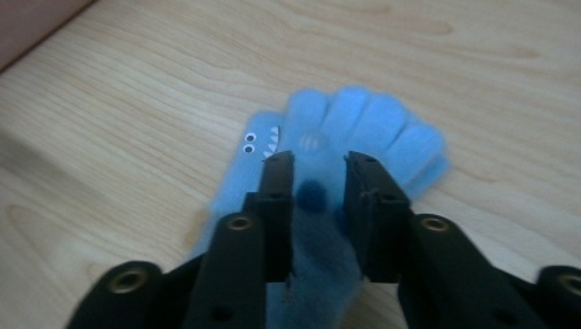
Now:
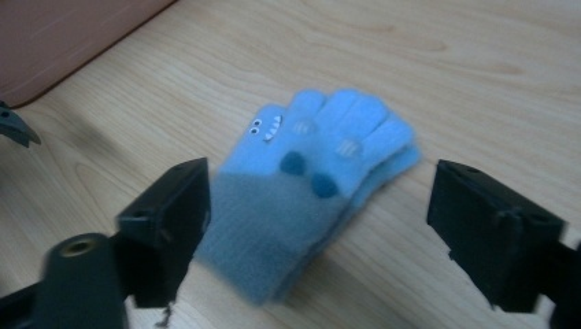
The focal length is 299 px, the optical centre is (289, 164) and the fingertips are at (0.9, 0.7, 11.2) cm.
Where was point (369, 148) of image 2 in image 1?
[396, 162]
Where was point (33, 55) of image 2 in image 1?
out of view
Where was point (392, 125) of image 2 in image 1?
[418, 131]
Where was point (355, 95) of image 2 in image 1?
[365, 95]
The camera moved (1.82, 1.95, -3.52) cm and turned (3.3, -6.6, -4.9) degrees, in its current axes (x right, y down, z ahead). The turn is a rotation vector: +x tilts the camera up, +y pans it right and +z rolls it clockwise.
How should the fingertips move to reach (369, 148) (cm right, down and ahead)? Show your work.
Match in image 1: (396, 162)
Lens distortion: small
Corrected for the turn = (396, 162) rotated by (-3.3, 6.6, 4.9) degrees = (436, 191)
Disparity in x = 436 - 369 = 67 px
Pixels from centre = 436 - 289 = 147 px
Depth = (focal length * move right - pixels from centre * move ahead) / disparity = (299 * 1.82 - 147 * (-3.52)) / 67 = (544.18 - (-517.44)) / 67 = 1061.62 / 67 = 15.8 cm
Right of the camera = (x - centre x) * depth / focal length = (369 - 289) * 15.8 / 299 = 4.2 cm
Down from the camera = (y - centre y) * depth / focal length = (148 - 164) * 15.8 / 299 = -0.8 cm
From the fingertips = (right, down, depth) - fingertips = (4.2, -0.8, 15.8) - (0.9, 0.7, 11.2) = (3.3, -1.5, 4.6) cm
Is that point where the fingertips would close? no
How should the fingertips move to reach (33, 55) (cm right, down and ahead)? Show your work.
Match in image 1: out of view, so can't triangulate
Estimated depth ~ 22.0 cm
Right of the camera ~ -19.1 cm
Down from the camera ~ -8.1 cm
From the fingertips = (right, down, depth) - fingertips = (-19.1, -8.1, 22.0) - (0.9, 0.7, 11.2) = (-20.0, -8.8, 10.8) cm
Is that point where the fingertips would close? no
